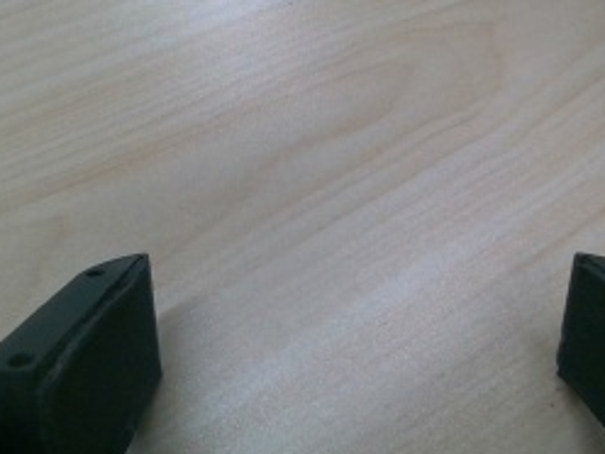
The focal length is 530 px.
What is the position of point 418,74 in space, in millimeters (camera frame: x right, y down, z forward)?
(31, -41, 143)

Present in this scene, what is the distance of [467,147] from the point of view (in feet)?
0.43

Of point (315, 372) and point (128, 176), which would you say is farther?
point (128, 176)

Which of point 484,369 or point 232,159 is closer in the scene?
point 484,369

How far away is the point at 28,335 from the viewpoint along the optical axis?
0.07 meters

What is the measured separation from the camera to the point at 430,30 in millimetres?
152

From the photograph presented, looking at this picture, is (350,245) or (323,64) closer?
(350,245)

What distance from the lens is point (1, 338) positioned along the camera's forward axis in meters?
0.10

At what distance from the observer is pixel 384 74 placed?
143 millimetres

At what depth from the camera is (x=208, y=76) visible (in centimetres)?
14.3

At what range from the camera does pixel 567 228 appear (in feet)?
0.39

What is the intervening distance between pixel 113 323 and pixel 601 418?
0.07 m

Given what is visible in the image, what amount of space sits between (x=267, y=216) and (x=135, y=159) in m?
0.04

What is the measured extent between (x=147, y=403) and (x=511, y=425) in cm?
6.8

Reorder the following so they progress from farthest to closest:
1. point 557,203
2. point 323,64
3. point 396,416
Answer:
point 323,64 > point 557,203 > point 396,416

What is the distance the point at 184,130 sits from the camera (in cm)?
13.3

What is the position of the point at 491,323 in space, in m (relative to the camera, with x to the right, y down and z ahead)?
(0.039, 0.020, 0.106)

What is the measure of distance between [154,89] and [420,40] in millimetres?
74

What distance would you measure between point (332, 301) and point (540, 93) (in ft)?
0.27

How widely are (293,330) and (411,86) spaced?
0.07 meters

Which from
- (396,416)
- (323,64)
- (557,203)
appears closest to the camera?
(396,416)

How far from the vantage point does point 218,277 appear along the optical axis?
0.369 feet

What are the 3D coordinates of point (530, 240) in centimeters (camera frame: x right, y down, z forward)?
(5.1, 0.3, 11.6)
